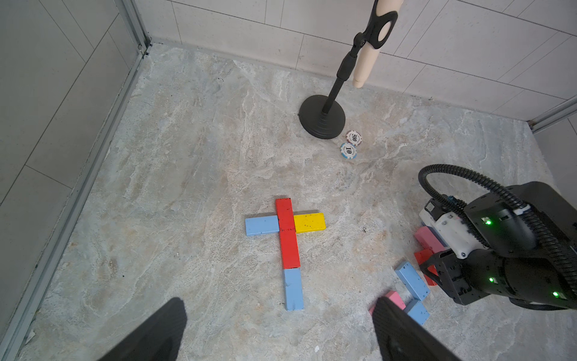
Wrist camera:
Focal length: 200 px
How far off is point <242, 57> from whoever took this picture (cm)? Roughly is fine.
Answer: Somewhere near 50cm.
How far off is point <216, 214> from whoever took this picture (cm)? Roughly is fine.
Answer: Somewhere near 36cm.
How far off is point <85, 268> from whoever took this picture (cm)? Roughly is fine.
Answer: Somewhere near 30cm.
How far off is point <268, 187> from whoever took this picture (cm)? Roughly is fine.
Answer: Somewhere near 40cm.
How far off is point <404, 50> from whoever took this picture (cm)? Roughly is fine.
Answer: Somewhere near 48cm.
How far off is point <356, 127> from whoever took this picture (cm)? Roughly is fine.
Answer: Somewhere near 48cm.
